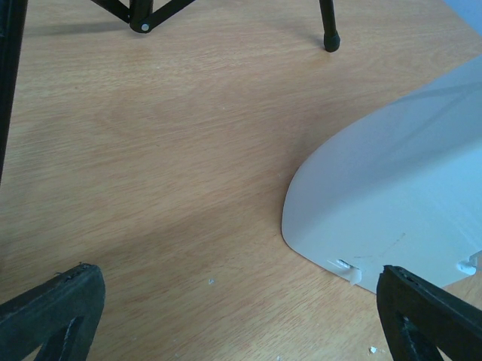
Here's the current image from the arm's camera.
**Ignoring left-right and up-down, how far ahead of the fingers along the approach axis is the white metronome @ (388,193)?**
Approximately 6.2 centimetres

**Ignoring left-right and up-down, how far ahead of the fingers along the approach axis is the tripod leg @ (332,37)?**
Approximately 30.1 centimetres

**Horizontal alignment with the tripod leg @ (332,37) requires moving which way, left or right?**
Right

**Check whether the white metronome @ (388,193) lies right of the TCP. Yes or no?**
Yes

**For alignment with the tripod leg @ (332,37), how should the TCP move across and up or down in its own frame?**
Right by 10.2 centimetres and up by 7.0 centimetres

